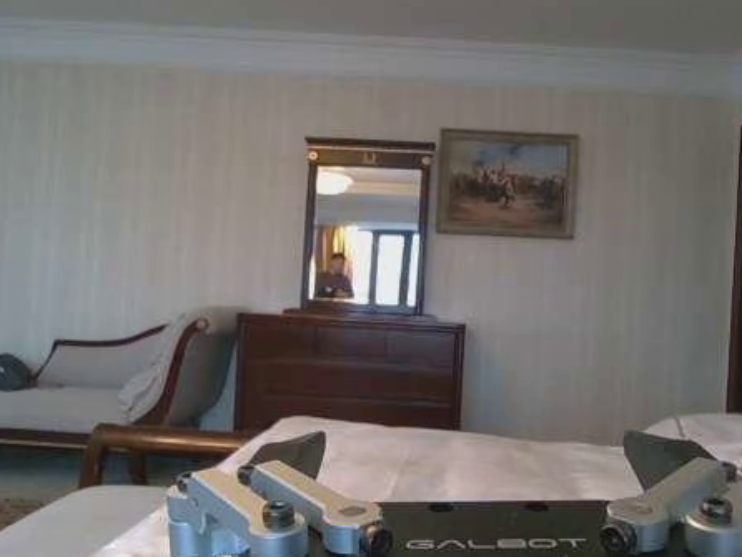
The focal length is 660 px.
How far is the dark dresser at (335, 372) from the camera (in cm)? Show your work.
True span: about 108.0 cm
Edges: (238, 372), (461, 372)
Apparent span = 461 - 238 = 223 px
Distance from the camera = focal length * true span / apparent span = 660 * 108.0 / 223 = 319.6 cm
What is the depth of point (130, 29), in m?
3.609
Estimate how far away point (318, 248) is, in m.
3.620
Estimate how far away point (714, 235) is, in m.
3.666
